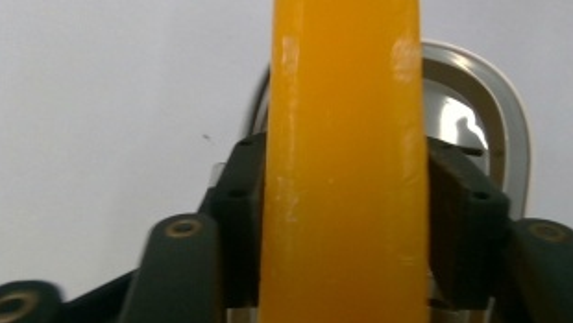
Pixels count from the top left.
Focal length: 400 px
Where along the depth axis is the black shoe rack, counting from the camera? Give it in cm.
no black shoe rack in view

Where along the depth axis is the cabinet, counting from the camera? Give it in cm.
cabinet not visible

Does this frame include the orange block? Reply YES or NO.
YES

